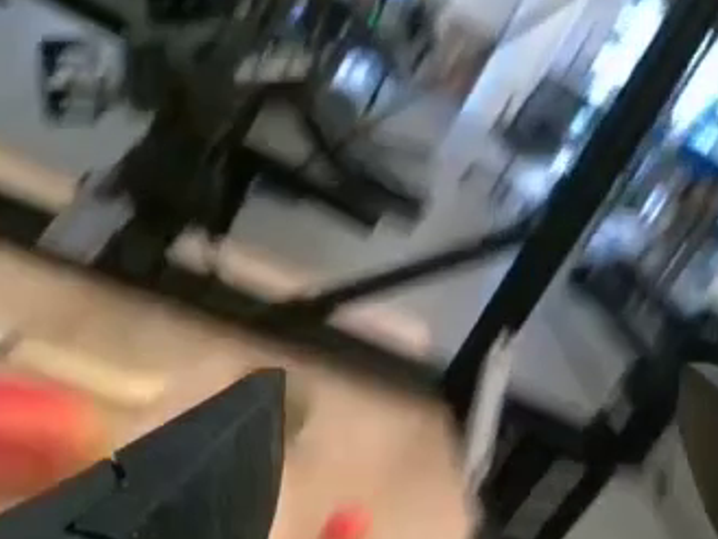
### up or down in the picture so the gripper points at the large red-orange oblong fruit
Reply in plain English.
It has to go down to point at the large red-orange oblong fruit.

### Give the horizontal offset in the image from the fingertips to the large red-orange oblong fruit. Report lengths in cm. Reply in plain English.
It's 24.7 centimeters to the left.

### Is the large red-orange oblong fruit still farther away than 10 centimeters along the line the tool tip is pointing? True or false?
True

